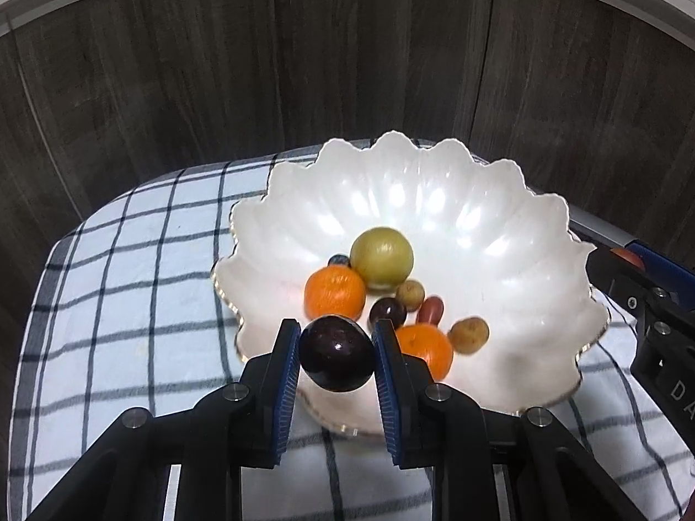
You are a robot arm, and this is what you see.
Input: Depth of the yellow-green round fruit from the viewer? I need it in inches. Digits only.
Output: 9.5
Input: Estimate the yellow-green round fruit's real width, not how big it looks in the image. I need it in inches. Digits only.
Output: 1.7
Input: For this image, determine the depth of the white scalloped ceramic bowl. I need it in inches. Digits only.
Output: 12.2
Input: How far away from the viewer does the blue-and-white checked cloth sit? I need it in inches. Digits only.
Output: 10.9
